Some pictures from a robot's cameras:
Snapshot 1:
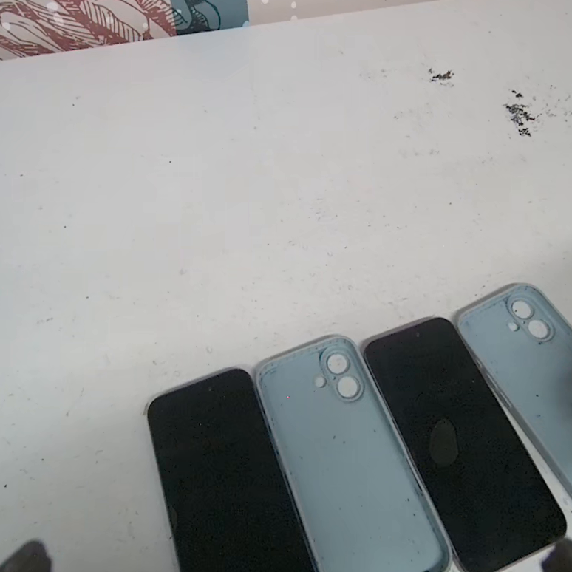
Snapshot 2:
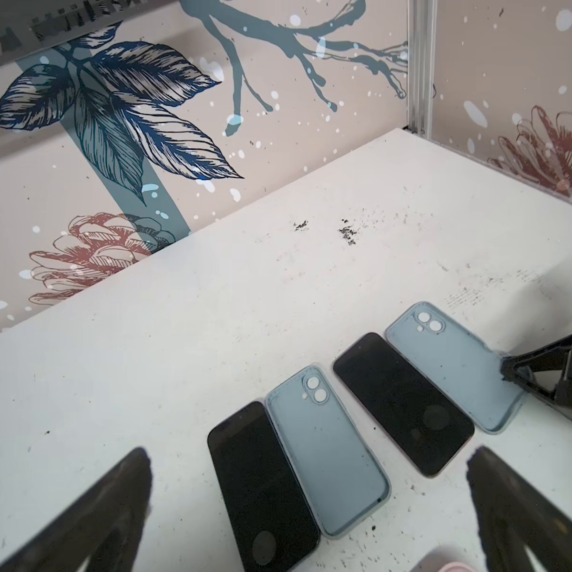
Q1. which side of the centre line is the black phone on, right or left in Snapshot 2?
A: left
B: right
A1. B

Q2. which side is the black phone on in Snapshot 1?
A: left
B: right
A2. B

